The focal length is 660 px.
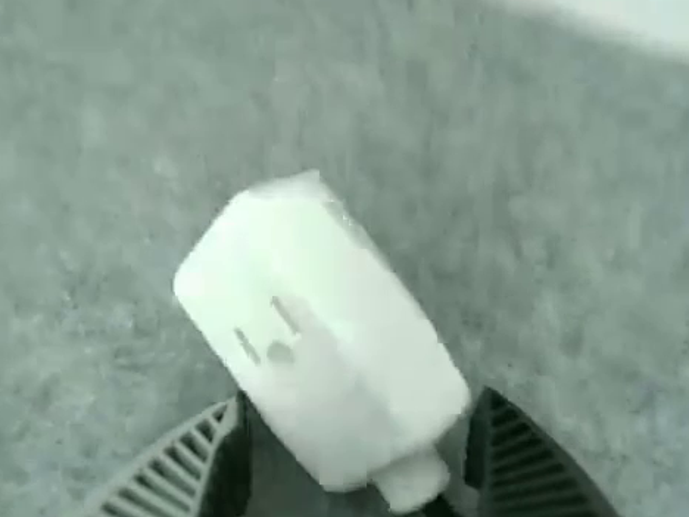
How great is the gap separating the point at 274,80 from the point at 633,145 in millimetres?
97

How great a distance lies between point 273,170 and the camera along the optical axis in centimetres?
14.8

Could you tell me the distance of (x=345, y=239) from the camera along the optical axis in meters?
0.105

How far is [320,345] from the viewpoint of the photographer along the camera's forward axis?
101 mm

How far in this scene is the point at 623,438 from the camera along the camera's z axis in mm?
142

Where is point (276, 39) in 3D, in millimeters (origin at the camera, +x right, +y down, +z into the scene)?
(-17, -53, 165)

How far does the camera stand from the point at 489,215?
0.521 feet

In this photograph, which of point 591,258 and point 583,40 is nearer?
point 591,258

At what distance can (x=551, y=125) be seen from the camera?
0.177 metres

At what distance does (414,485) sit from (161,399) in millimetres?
48

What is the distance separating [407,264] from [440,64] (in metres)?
0.060

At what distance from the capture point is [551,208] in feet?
0.541

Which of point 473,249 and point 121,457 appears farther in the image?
point 473,249

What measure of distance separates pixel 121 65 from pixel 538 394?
11.6cm

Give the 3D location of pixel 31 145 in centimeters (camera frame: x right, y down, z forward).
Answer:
(-6.4, -2.3, 13.5)

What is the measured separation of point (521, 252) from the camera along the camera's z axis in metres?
0.157

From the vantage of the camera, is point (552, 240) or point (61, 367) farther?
point (552, 240)

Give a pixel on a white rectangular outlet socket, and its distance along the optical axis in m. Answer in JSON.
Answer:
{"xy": [312, 320], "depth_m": 0.101}
